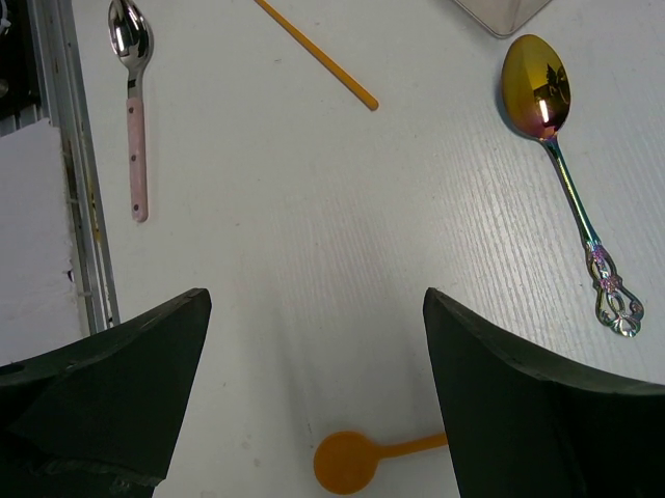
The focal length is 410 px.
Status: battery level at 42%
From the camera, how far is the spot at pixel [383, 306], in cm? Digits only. 30.0
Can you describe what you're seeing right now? I see a white surface with several spoons and a thin orange stick on it, with the dark fingers of my gripper in the foreground and a metal rail on the left.
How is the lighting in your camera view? Rather dim
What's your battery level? My battery level is at 42%.
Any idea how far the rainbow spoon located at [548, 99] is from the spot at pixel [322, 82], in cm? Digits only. 16.9
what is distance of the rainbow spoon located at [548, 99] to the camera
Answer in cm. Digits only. 26.4
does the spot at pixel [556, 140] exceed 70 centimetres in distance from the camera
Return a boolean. False
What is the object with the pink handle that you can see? A metal spoon
